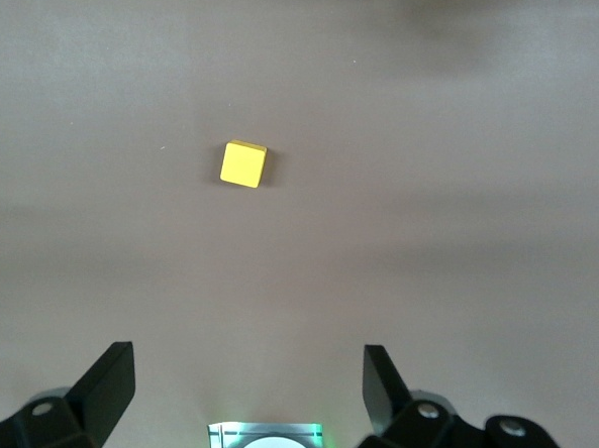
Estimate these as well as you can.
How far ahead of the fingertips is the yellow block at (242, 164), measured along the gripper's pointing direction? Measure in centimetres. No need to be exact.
36cm or so.
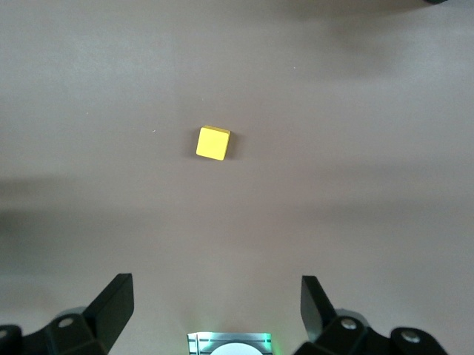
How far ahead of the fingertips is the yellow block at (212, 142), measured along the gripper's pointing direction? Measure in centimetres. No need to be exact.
36cm or so.
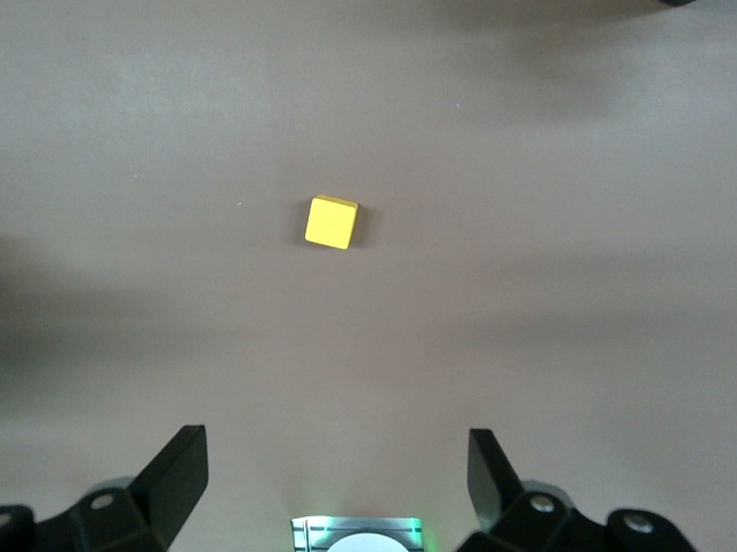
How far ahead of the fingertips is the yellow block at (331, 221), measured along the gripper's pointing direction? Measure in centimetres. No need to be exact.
36cm or so.
